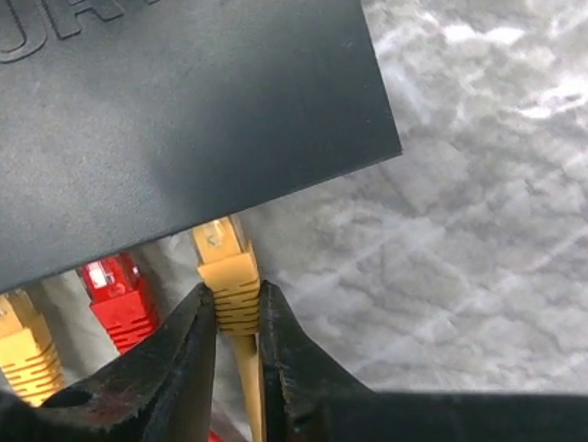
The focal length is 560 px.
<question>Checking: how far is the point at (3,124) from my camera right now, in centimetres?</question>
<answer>11.1 cm</answer>
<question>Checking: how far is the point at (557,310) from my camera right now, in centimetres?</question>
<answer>15.8 cm</answer>
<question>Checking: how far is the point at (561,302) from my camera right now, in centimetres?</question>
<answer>15.8 cm</answer>
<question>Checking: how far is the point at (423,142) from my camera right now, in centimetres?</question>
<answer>14.2 cm</answer>
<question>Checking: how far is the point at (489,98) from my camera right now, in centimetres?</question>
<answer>13.9 cm</answer>
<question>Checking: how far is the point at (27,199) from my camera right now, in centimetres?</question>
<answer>11.6 cm</answer>
